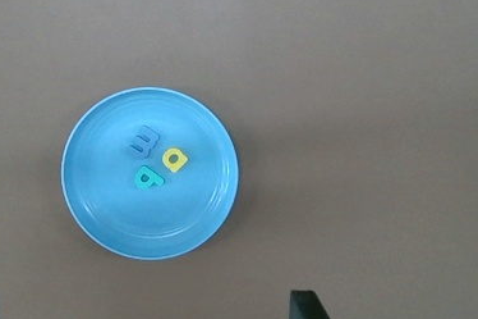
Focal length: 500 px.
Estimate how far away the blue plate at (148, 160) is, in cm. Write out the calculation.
Physical size ≈ 19.7 cm
Opposite edges: (61, 173), (238, 173)
Size in pixels = 238 - 61 = 177 px
Depth = focal length * physical size / size in pixels = 500 * 19.7 / 177 = 55.6 cm
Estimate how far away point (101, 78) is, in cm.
56.3
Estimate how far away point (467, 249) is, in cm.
58.8
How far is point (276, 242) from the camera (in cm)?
58.6
